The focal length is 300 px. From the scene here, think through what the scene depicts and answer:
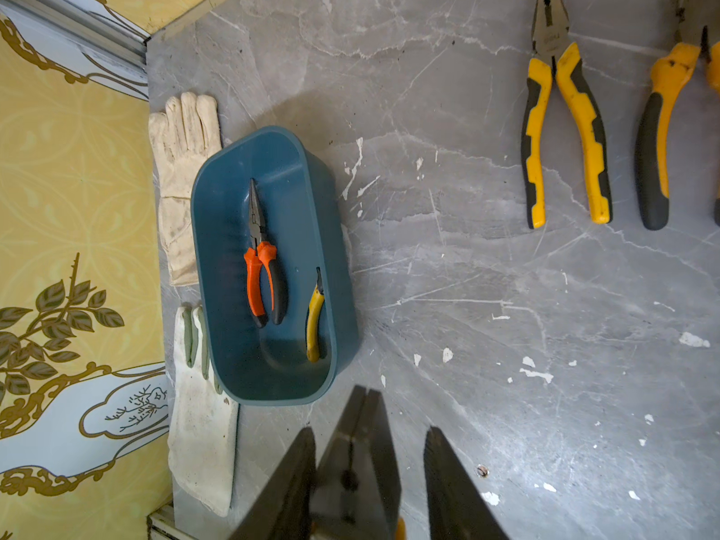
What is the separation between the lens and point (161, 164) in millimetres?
458

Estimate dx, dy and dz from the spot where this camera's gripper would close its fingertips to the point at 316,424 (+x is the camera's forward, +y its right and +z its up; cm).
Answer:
(24.8, -5.1, -11.2)

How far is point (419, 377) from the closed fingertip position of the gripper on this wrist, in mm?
206

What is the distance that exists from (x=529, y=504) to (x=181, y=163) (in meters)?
0.541

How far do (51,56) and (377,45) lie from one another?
0.455m

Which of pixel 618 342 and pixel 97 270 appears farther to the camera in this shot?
pixel 97 270

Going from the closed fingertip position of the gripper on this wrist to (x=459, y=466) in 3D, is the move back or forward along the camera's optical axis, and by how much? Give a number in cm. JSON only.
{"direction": "back", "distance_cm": 1.8}

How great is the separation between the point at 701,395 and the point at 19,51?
0.768m

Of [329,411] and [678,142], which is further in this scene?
[329,411]

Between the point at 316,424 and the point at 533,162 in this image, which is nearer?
the point at 533,162

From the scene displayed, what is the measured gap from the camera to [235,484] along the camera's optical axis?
0.406 meters

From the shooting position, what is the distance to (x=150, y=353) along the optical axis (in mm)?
513

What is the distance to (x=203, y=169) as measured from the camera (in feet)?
1.043

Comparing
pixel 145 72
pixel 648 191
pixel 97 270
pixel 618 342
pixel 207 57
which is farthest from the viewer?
pixel 145 72

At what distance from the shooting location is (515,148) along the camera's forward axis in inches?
9.84

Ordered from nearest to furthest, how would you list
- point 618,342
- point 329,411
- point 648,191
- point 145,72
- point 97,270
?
1. point 648,191
2. point 618,342
3. point 329,411
4. point 97,270
5. point 145,72

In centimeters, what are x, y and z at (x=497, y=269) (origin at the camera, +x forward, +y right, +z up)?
(25.7, 11.7, 0.0)

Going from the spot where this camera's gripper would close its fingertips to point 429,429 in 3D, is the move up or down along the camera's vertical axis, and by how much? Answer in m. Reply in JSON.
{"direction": "down", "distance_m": 0.089}

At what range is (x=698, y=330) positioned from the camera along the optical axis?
0.201m

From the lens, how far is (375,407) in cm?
8.1

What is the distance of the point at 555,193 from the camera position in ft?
0.779

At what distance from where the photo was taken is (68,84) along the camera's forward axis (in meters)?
0.432

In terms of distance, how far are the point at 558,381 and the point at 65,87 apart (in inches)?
26.73

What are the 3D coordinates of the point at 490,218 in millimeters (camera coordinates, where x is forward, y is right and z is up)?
(259, 112, 41)

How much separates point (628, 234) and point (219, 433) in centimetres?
48.4

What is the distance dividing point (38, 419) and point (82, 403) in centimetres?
4.4

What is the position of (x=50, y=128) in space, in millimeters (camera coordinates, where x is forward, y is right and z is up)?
(415, -418, 177)
